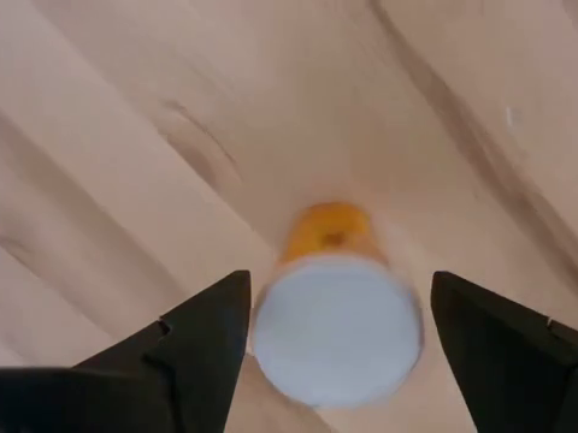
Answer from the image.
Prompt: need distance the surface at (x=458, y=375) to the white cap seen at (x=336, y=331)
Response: 3.0 centimeters

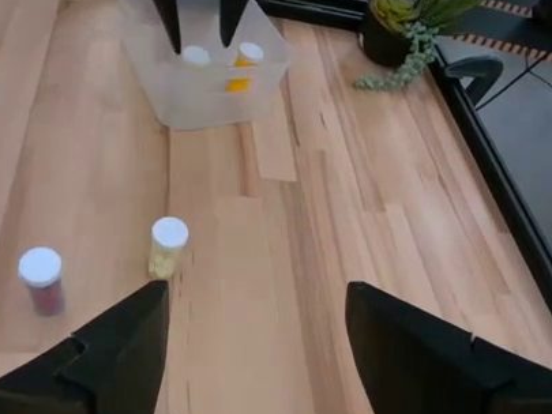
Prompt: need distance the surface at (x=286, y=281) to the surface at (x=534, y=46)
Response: 314.3 centimeters

